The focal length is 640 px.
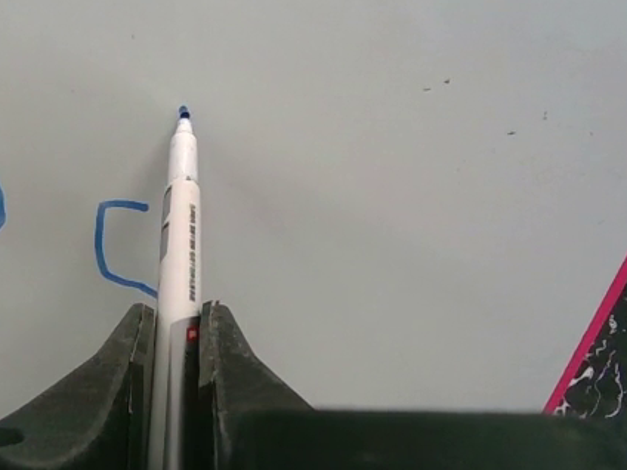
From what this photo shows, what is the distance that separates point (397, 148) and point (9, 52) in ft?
0.406

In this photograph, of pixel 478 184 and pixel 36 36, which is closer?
pixel 36 36

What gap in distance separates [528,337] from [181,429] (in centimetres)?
21.6

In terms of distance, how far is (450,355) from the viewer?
0.940 feet

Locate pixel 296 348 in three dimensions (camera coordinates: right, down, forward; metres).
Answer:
(-0.008, 0.046, 0.260)

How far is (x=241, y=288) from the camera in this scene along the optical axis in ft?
0.770

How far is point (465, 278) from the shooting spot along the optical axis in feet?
0.857

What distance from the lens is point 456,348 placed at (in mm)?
285

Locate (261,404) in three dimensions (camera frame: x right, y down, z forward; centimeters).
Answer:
(-0.7, 2.3, 8.7)

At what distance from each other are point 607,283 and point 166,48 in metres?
0.207

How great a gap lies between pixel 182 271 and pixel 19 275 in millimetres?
91

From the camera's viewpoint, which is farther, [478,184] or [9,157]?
[478,184]

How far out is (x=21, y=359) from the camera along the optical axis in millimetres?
226

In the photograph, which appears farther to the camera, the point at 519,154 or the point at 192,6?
the point at 519,154

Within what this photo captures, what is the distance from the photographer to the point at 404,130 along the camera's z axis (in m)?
0.215

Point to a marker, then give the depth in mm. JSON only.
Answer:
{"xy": [181, 200], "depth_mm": 164}

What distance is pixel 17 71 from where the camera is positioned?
0.169 metres

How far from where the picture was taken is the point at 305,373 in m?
0.270
